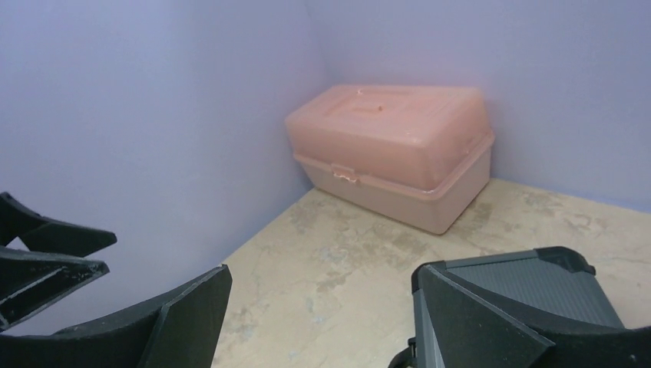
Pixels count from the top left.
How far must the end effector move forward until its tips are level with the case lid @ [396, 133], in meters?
Approximately 0.388 m.
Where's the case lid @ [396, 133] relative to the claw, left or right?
Right.
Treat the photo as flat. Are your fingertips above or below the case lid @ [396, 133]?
Below.
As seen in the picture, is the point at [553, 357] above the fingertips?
No.
